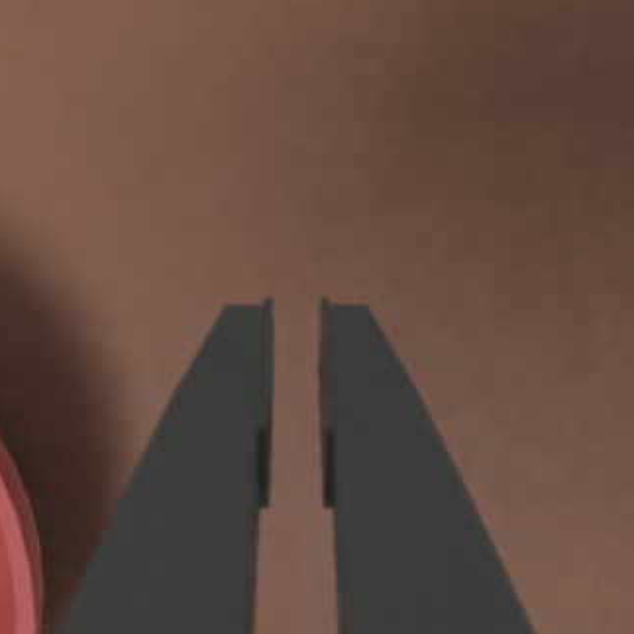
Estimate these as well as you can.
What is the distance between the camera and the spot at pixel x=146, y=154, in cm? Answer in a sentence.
The distance from the camera to the spot at pixel x=146, y=154 is 15.0 cm.

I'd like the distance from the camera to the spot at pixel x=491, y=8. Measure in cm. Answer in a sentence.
The camera sees the spot at pixel x=491, y=8 at a depth of 13.5 cm.

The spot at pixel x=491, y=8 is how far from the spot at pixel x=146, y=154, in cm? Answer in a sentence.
As the crow flies, the spot at pixel x=146, y=154 to the spot at pixel x=491, y=8 is 6.2 cm.

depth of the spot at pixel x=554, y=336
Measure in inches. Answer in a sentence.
The camera is separated from the spot at pixel x=554, y=336 by 5.5 in.

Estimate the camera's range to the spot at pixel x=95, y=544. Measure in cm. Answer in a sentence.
The spot at pixel x=95, y=544 is at a depth of 16.2 cm.

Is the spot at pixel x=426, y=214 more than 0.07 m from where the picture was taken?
Yes.

